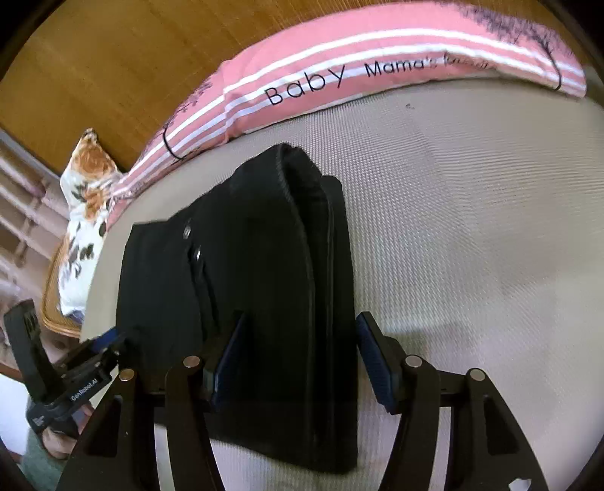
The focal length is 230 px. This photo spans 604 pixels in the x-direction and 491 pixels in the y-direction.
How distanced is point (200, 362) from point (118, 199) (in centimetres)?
55.4

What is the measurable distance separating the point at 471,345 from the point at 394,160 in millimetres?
146

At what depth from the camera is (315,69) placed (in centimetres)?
18.6

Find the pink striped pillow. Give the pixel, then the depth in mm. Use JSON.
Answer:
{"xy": [377, 71], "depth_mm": 173}

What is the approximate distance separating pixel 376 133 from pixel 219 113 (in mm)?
195

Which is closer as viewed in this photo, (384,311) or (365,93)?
(384,311)

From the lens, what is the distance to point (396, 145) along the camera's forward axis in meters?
0.17

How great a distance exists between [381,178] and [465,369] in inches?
5.73

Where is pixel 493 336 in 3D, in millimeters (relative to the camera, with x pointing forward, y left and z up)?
(92, -109, -45)

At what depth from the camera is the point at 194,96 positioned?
256 mm

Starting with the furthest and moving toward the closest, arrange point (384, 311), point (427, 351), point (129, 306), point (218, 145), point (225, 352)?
1. point (218, 145)
2. point (129, 306)
3. point (384, 311)
4. point (427, 351)
5. point (225, 352)

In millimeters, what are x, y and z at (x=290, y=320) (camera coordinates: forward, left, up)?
(105, 4, -29)

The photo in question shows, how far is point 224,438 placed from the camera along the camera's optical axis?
124 mm

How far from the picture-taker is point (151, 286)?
0.18 meters

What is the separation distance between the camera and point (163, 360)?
160 mm

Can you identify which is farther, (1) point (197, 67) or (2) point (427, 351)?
(1) point (197, 67)

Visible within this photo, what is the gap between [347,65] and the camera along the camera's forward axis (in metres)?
0.17

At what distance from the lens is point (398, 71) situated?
16.8 centimetres

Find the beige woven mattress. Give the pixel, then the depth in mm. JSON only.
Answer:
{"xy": [471, 226], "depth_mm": 121}
